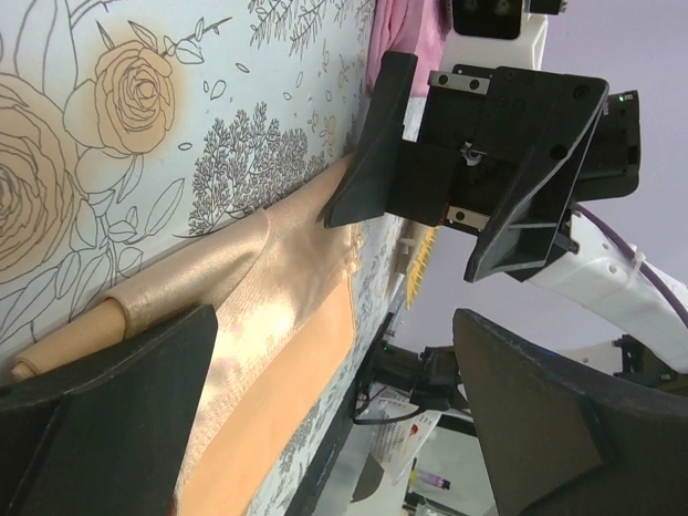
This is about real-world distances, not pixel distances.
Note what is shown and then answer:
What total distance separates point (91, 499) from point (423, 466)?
3.326m

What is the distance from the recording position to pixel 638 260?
382mm

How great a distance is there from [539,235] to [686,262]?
0.647m

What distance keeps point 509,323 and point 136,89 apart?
2.839ft

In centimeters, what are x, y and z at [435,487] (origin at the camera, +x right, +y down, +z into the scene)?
(63.2, 158.9, 298.1)

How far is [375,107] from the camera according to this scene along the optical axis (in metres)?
0.262

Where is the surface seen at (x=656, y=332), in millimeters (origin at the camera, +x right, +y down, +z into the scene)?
(281, 67, 392)

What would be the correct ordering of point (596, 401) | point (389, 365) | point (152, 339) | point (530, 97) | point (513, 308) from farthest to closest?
point (513, 308), point (389, 365), point (530, 97), point (152, 339), point (596, 401)

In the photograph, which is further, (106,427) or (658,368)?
(658,368)

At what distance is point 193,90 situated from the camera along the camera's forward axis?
121mm

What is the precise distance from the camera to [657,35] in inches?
24.43

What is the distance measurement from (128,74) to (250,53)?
0.180ft

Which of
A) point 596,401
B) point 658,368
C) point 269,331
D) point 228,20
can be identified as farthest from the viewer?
point 658,368

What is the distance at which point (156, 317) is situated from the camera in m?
0.119

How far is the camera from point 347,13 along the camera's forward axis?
0.215 m

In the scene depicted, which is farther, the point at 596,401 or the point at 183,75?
the point at 183,75

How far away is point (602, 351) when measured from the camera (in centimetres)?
48.9

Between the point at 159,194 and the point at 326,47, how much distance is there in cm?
12.3

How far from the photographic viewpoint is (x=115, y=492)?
0.084 meters

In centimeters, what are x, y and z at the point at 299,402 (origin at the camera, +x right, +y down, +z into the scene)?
(-2.9, 9.4, 28.0)

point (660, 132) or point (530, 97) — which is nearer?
point (530, 97)

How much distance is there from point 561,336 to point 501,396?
82.4 centimetres

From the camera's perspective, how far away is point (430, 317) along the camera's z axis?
92.7 centimetres
